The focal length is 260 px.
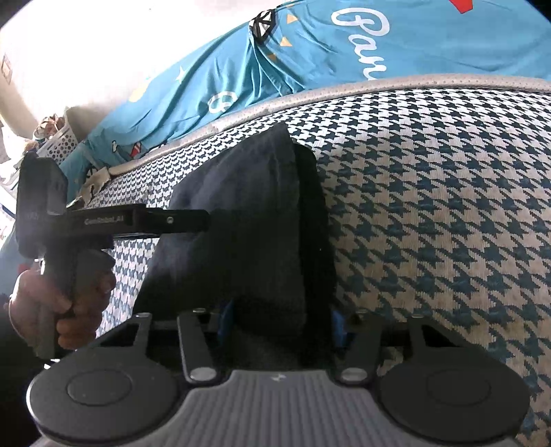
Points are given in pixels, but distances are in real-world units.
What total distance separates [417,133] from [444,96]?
0.102 metres

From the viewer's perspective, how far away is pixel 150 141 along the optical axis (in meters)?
0.562

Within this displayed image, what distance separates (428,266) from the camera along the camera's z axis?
0.476ft

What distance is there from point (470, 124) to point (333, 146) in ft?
0.520

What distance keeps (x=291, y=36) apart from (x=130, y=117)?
46.6cm

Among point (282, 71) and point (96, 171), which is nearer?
point (282, 71)

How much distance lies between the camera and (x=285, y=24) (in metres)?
0.305

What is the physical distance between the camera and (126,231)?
14.5 cm

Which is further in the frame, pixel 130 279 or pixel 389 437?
pixel 130 279

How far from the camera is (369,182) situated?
0.688 ft

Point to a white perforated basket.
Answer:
[55,144]

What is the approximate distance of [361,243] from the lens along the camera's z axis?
179 mm

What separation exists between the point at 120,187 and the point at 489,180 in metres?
0.685

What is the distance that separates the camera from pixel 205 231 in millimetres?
180

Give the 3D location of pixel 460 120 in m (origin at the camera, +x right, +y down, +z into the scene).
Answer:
(0.195, -0.126, 0.200)

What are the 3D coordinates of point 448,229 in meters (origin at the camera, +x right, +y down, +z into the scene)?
(0.120, -0.006, 0.152)

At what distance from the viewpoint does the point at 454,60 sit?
0.771 feet

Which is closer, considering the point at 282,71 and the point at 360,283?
the point at 360,283
